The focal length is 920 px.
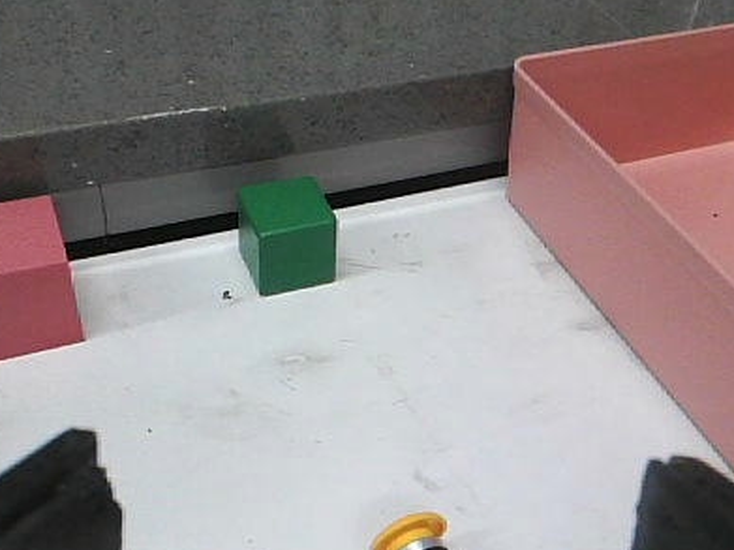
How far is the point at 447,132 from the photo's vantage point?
2.024 ft

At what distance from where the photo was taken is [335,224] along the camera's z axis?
1.764 feet

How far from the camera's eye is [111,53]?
57.2 centimetres

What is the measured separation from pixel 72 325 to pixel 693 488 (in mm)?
455

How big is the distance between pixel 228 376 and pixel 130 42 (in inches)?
8.92

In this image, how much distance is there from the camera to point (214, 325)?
1.753 ft

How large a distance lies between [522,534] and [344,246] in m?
0.228

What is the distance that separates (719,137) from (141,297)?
45.0 cm

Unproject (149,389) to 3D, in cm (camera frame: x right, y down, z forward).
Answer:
(-11.6, 6.1, 49.5)

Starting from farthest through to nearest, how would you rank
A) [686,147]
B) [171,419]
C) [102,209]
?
[686,147] → [102,209] → [171,419]

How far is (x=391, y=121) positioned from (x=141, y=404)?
235 mm

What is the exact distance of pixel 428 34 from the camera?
2.032ft

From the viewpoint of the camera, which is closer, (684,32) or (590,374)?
(590,374)

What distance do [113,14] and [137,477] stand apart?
31.6 cm

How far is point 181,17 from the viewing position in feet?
2.016

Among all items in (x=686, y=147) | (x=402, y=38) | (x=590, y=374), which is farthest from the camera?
(x=686, y=147)

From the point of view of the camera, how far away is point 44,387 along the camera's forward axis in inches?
19.38

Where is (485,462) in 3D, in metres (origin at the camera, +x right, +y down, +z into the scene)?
(0.061, 0.097, 0.471)

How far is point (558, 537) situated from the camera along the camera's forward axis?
0.439m

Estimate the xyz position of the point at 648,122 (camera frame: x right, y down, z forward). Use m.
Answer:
(0.203, -0.109, 0.662)

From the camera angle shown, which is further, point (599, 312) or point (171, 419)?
point (599, 312)

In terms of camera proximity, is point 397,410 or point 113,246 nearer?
point 397,410

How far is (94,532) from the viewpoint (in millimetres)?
100
